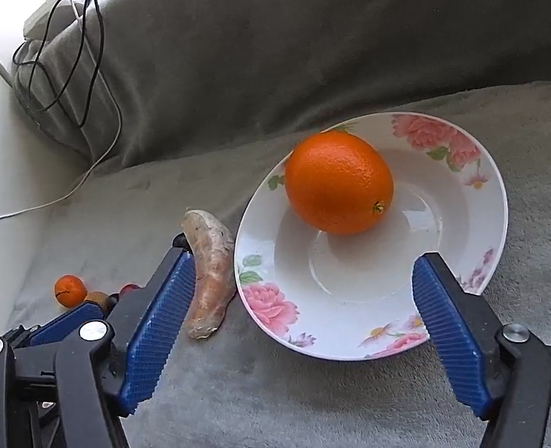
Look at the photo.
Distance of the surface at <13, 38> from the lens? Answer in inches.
It's about 17.2 in away.

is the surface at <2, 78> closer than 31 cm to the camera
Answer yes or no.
No.

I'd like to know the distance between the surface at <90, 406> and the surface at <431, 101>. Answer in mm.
Around 305 mm.

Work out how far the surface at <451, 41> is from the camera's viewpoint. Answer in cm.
Estimated at 25.3 cm.

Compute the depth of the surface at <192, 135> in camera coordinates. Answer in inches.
Maybe 16.9 in.

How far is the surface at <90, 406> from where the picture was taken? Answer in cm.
5.8 cm or so.

